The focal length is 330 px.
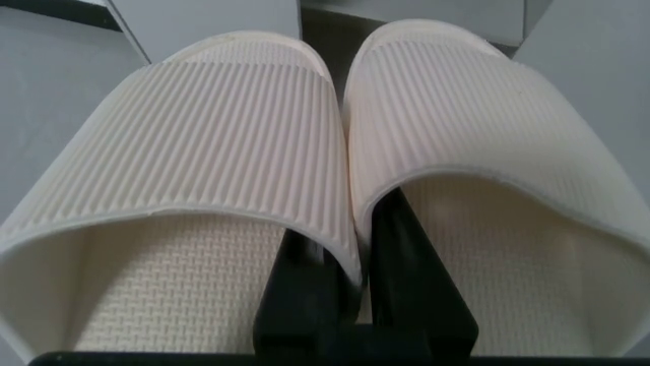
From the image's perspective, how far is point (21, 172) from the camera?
79.2cm

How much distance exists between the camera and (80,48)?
944 millimetres

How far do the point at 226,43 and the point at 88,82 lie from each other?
963mm

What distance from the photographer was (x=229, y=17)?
0.41 m

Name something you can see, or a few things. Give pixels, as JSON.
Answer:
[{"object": "white slippers", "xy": [254, 132]}]

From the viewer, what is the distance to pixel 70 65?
0.92 m

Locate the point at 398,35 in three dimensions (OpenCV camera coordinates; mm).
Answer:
(39, -74, 166)

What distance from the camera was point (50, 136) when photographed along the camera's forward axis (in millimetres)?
832

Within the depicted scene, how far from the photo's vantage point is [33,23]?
3.215 ft

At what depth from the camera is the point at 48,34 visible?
3.172ft

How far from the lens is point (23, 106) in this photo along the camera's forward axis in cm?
87.2

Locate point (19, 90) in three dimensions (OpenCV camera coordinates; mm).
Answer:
(-819, -247, 892)

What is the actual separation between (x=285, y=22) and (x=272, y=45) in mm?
270

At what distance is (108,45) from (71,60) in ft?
0.35
